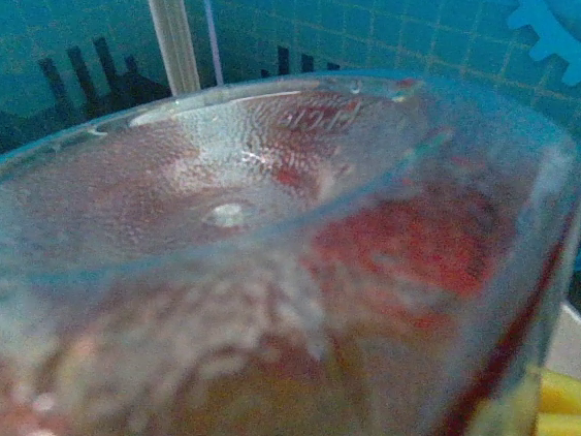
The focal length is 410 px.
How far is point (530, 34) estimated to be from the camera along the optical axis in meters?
0.364

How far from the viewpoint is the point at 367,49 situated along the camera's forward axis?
0.479 metres

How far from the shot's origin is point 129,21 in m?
0.623

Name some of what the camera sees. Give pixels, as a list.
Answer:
- red-labelled bottle [279, 270]

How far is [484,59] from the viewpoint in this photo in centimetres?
40.1

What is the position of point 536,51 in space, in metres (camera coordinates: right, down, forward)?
(0.225, -0.153, 0.369)

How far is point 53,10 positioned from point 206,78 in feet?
0.837

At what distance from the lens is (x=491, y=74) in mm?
406

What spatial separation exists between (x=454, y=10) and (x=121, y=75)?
514mm

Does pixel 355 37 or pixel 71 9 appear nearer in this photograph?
pixel 355 37

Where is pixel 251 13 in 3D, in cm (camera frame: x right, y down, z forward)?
(-5.6, -29.0, 56.5)

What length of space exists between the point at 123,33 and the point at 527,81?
0.569m

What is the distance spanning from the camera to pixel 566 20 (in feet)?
1.123

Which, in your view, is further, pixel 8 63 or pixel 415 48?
pixel 8 63

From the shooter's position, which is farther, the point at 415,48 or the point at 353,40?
the point at 353,40

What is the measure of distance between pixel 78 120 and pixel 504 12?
0.598 meters

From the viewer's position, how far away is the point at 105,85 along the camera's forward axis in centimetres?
64.2

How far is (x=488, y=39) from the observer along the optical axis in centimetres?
38.9
